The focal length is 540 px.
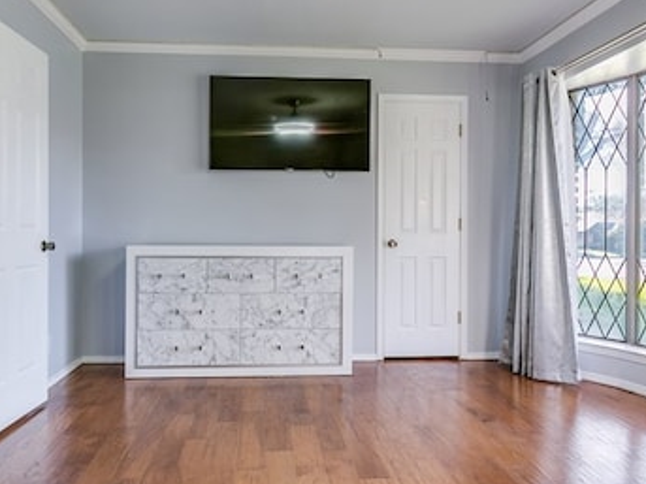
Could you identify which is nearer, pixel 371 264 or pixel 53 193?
pixel 53 193

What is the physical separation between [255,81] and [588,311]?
299 centimetres

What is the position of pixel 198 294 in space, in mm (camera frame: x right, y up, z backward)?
(-873, -363, -3704)

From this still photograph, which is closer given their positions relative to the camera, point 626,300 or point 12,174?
point 12,174

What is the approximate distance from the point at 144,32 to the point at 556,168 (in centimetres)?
306

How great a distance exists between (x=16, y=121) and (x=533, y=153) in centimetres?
333

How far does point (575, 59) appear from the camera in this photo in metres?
3.60

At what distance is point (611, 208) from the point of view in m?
3.87

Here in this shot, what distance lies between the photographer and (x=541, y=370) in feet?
12.5

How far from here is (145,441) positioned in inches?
102

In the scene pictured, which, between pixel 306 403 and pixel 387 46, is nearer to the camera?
pixel 306 403

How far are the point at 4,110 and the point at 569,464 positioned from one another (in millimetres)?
3155

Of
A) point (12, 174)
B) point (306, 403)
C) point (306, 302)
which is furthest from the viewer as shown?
point (306, 302)

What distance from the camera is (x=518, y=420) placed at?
2984mm

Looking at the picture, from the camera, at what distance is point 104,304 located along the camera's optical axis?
4025 mm

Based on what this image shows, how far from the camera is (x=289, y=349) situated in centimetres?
381

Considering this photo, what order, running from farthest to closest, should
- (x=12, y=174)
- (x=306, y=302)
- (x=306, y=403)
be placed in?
1. (x=306, y=302)
2. (x=306, y=403)
3. (x=12, y=174)

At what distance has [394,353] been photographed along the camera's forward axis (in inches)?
169

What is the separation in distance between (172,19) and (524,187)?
2744mm

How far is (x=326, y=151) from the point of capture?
409 cm

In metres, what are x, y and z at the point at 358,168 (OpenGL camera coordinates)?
(0.27, 0.57, -4.13)

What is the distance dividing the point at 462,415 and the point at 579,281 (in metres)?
1.62

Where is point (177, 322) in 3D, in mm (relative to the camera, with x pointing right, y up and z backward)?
(-1016, -559, -3697)
